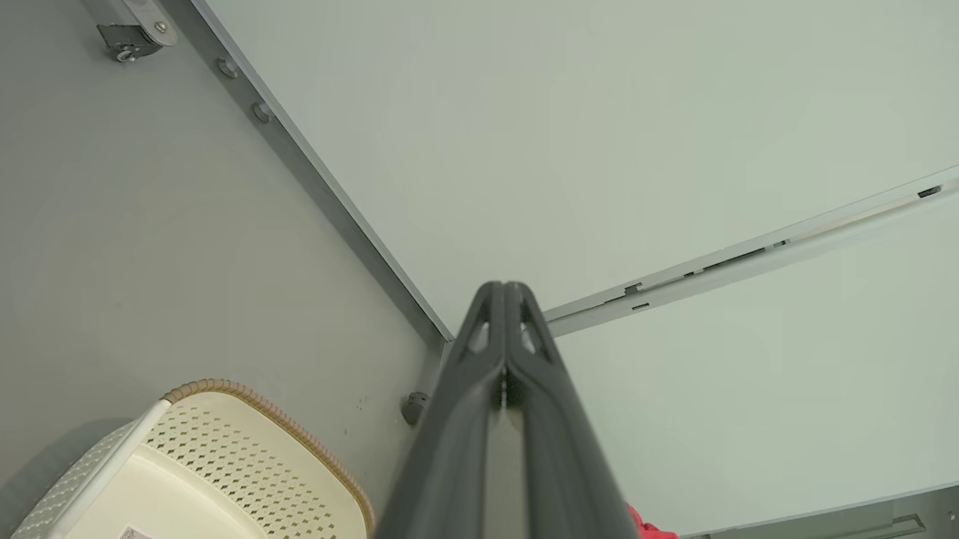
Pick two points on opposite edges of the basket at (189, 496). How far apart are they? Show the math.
True span ≈ 29.6 cm
Endpoints: (43, 496), (366, 496)
Span in pixels = 366 − 43 = 323 px
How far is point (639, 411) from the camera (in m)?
1.116
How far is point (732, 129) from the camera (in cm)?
72.5
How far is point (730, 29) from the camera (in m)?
0.641
